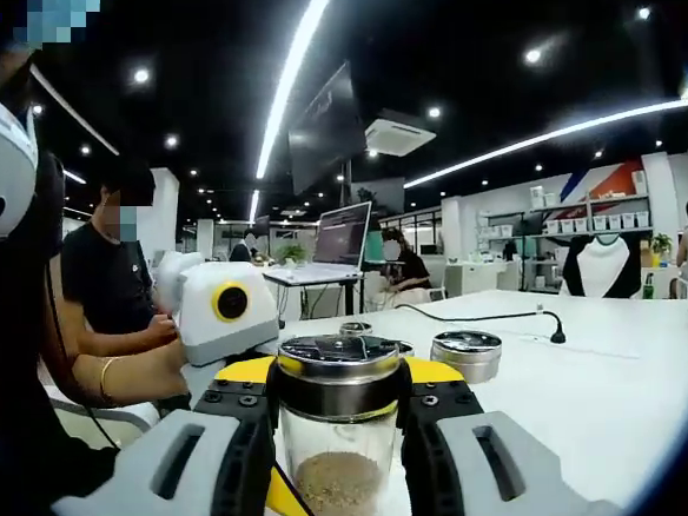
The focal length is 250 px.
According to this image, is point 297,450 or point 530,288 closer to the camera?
point 297,450

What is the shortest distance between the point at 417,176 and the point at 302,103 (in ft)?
9.67

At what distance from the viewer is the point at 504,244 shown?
4625 mm

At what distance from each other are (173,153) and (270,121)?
2.49 metres

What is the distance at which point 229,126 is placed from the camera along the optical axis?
3.05 metres

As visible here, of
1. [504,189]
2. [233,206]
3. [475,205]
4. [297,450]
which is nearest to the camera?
[297,450]

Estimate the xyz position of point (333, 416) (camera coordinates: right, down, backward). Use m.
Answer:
(-0.004, 0.061, -0.082)

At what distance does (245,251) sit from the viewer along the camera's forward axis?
11.580ft

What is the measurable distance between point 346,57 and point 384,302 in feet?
8.01

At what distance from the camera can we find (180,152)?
356.0 centimetres

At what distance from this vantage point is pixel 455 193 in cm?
514.4

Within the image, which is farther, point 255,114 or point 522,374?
point 255,114

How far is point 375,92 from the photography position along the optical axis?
2502 millimetres

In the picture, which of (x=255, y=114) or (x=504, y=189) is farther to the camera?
(x=504, y=189)

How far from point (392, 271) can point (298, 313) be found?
1.05 m

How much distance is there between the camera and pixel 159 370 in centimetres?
16.1

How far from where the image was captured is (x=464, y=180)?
16.406 ft

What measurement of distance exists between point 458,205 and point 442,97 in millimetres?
3205

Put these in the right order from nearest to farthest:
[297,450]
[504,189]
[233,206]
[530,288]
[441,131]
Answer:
[297,450] < [441,131] < [530,288] < [504,189] < [233,206]

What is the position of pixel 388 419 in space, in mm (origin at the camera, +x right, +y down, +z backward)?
(19, 69, -89)

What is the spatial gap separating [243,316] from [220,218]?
6.22 m

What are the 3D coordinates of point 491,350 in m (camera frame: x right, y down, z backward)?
(0.098, 0.062, -0.136)

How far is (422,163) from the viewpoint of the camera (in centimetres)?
451.9
